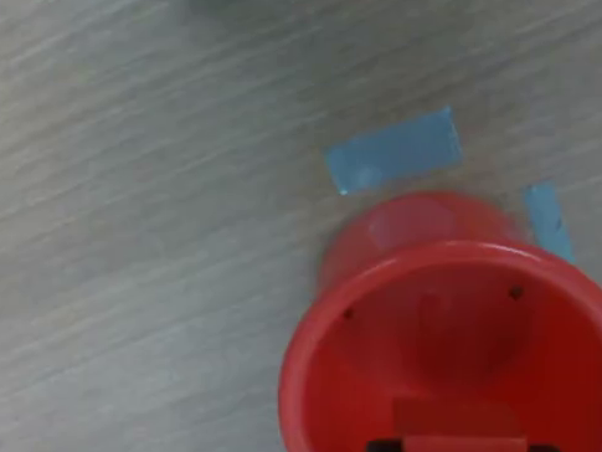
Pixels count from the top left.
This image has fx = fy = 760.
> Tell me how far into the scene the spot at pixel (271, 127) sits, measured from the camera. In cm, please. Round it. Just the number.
25
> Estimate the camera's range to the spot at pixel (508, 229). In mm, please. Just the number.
238
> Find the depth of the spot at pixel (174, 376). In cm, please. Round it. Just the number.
29
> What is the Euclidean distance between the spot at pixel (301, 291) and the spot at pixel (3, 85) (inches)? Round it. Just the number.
5
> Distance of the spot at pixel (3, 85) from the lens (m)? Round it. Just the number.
0.25
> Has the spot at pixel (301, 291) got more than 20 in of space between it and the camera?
No.
